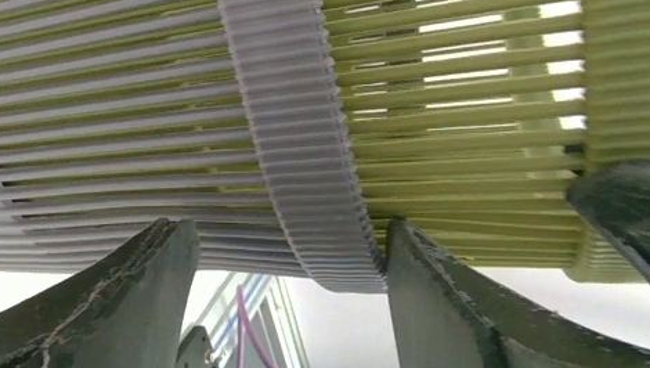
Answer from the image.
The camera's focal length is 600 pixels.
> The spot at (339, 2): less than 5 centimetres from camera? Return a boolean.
False
